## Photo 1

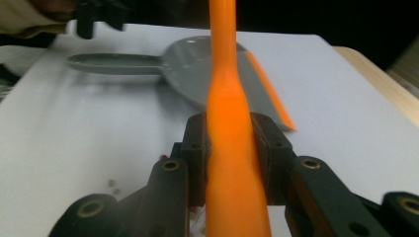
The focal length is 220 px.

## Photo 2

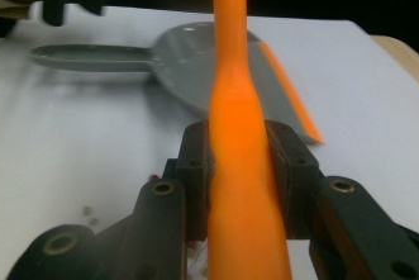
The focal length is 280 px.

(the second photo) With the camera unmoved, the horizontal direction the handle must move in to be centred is right.
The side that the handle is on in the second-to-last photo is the left.
